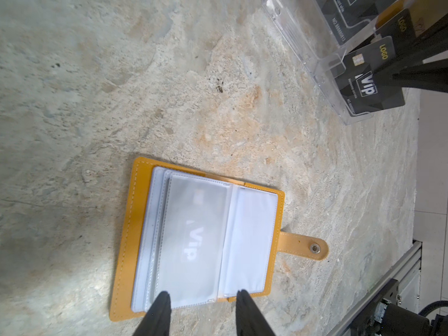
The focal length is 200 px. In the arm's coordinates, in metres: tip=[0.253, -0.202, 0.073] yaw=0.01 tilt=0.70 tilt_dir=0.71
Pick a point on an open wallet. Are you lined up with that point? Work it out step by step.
Open wallet: pixel (126, 238)
Where the gripper would land if lowered straight down: (162, 257)
Error right in the picture ≈ -0.024 m
Error up in the picture ≈ 0.016 m
Picture right, in the arm's axes = (cos(yaw), sin(yaw)) = (cos(0.01), sin(0.01)) = (1.000, 0.010)
Picture up, in the arm's axes = (-sin(yaw), cos(yaw)) = (-0.010, 1.000)
Move = error right × picture right + error up × picture up = -0.024 × (1.000, 0.010) + 0.016 × (-0.010, 1.000) = (-0.024, 0.016) m
Goal = tip + move = (0.253, -0.202) + (-0.024, 0.016) = (0.229, -0.186) m
Distance to move = √((-0.024)² + 0.016²) = 0.029 m
Lined up (within 0.02 m)? 0.029 ≥ 0.02, so no
